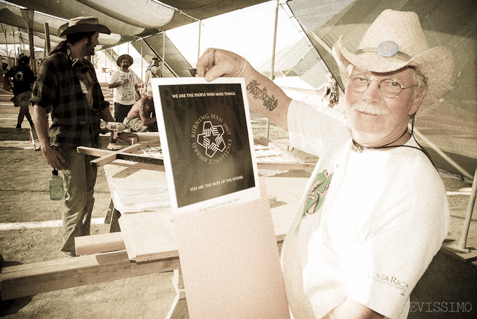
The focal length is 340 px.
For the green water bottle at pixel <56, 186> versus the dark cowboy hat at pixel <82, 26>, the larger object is the dark cowboy hat.
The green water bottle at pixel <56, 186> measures nine centimetres across.
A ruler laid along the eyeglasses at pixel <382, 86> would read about nineteen centimetres.
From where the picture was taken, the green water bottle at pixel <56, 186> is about two hundred forty-seven centimetres away.
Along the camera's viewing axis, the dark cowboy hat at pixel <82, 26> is two hundred twelve centimetres out.
